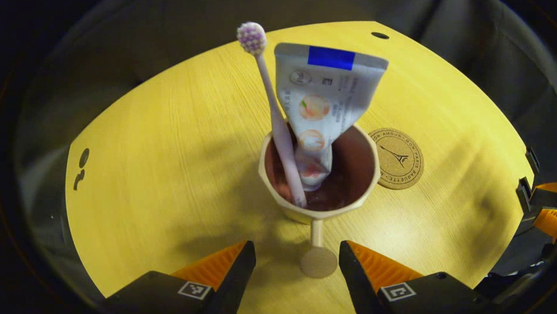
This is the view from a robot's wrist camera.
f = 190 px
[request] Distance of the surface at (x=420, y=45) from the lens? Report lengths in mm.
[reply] 378 millimeters
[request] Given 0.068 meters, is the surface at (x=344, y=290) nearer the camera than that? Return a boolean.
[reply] False
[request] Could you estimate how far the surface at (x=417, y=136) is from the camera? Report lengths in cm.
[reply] 22.4 centimeters
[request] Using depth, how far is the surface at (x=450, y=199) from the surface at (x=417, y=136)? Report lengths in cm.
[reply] 11.8 centimeters
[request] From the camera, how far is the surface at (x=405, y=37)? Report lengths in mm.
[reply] 401 millimeters
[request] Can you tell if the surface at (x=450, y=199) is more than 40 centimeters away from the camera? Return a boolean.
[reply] False
